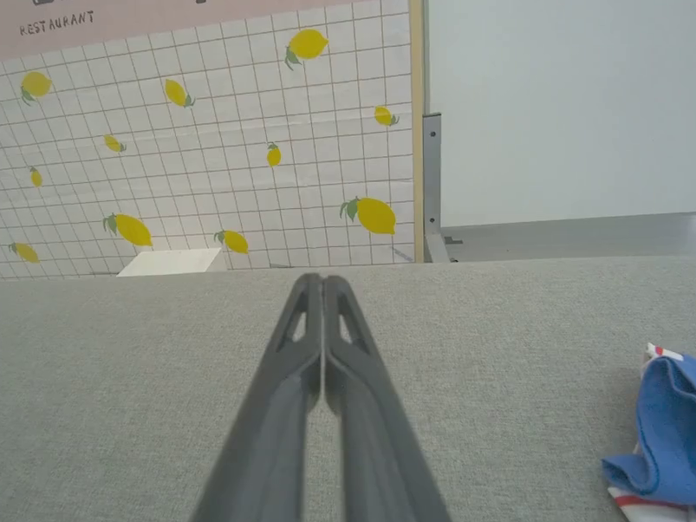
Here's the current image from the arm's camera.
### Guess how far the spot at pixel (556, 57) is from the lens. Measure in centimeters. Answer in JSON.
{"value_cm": 93.0}

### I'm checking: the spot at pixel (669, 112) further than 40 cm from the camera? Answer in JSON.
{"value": true}

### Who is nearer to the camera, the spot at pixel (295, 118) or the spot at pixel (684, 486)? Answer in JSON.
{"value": "spot at pixel (684, 486)"}

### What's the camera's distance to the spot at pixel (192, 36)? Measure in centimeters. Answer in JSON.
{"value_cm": 78.0}

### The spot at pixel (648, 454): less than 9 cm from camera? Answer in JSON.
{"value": false}

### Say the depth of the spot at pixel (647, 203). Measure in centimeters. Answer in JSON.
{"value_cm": 107.6}

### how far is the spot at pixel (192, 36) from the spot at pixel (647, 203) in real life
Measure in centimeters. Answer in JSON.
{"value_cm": 109.5}

